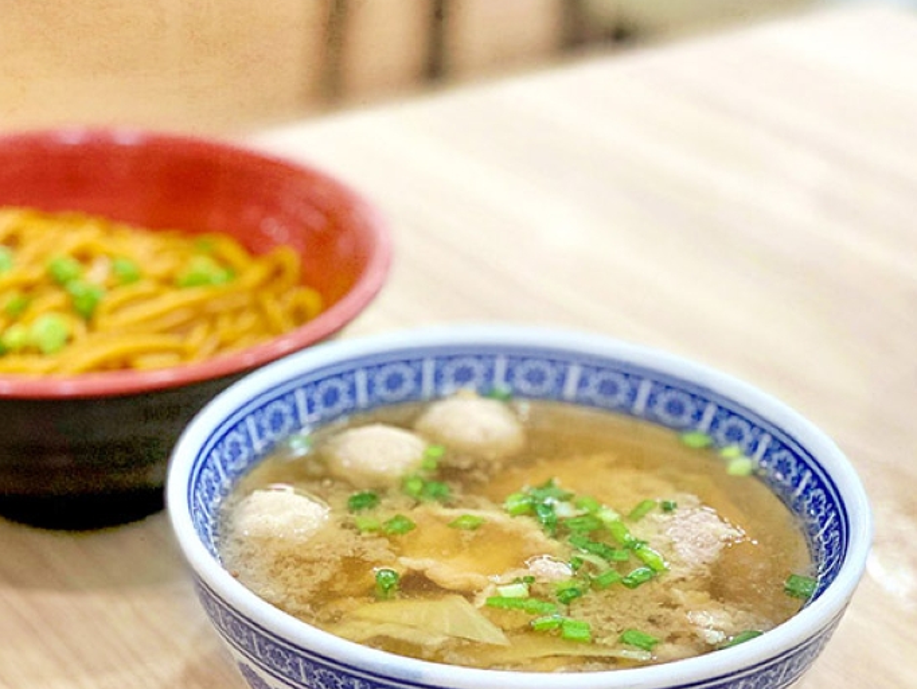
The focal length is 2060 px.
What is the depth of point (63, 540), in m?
0.607
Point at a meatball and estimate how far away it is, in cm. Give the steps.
Location: (473, 425)
Edges: (418, 417), (523, 433)
Size in pixels = √((523 - 418)² + (433 - 417)²) = 106 px
True size ≈ 2.9 cm
Depth = focal length × true size / size in pixels = 2060 × 2.9 / 106 = 56.4 cm
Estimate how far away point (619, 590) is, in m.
0.497
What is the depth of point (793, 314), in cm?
72.6
